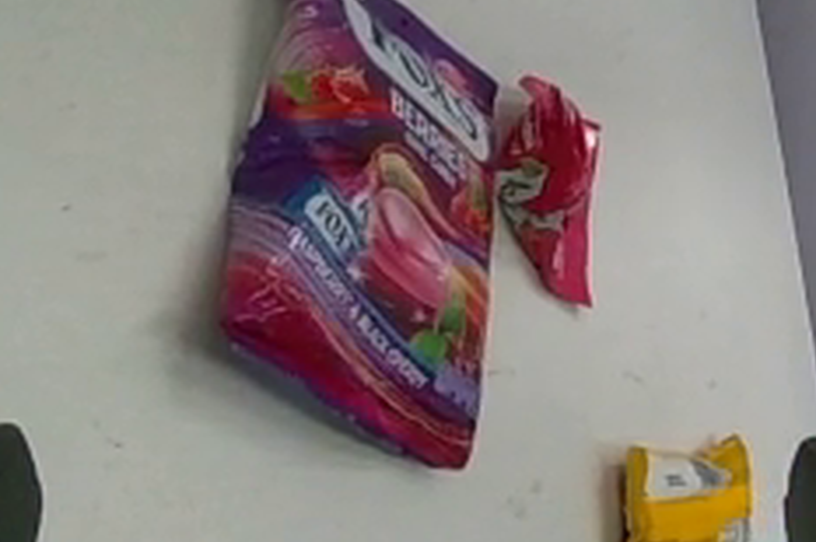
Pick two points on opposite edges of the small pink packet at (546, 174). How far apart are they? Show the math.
Actual size ≈ 8.2 cm
Edge pixels: (542, 279), (551, 84)
Apparent size = √((551 − 542)² + (279 − 84)²) = 195 px
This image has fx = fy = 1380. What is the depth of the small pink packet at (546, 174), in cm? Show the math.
Distance = focal length × actual size ÷ apparent size = 1380 × 8.2 ÷ 195 = 58.0 cm
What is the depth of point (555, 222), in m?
0.572
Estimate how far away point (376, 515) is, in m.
0.481
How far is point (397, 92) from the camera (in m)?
0.470
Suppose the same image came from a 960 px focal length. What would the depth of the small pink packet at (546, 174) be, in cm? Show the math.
Distance = focal length × actual size ÷ apparent size = 960 × 8.2 ÷ 195 = 40.4 cm
